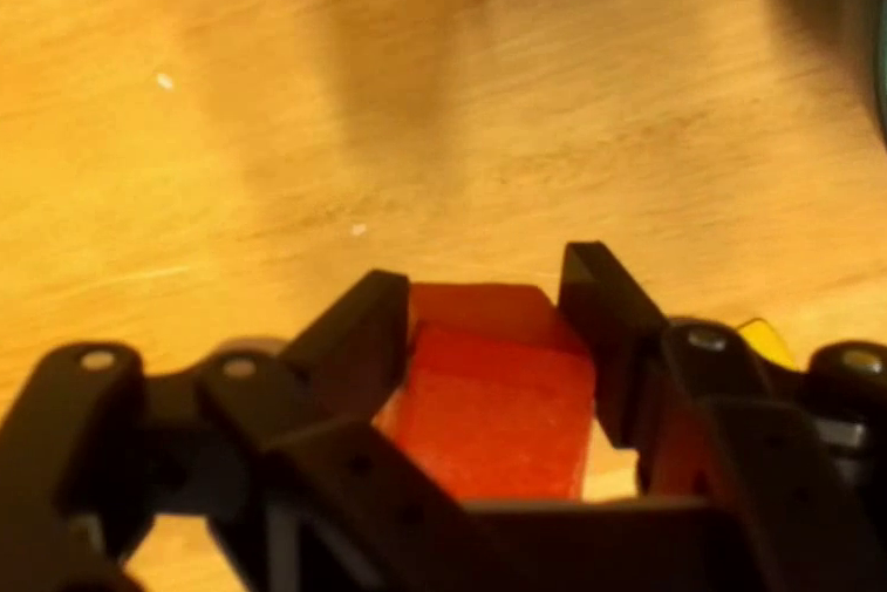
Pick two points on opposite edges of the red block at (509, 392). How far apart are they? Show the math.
True size ≈ 3.2 cm
Endpoints: (399, 390), (594, 395)
Apparent size = √((594 − 399)² + (395 − 390)²) = 195 px
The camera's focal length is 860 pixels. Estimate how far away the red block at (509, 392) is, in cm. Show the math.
Distance from the camera = focal length × true size / apparent size = 860 × 3.2 / 195 = 14.1 cm
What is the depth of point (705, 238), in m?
0.267
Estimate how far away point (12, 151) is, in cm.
25.9
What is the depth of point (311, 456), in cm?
9.1
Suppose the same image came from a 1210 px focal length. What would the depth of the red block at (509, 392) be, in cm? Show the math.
Distance from the camera = focal length × true size / apparent size = 1210 × 3.2 / 195 = 19.9 cm
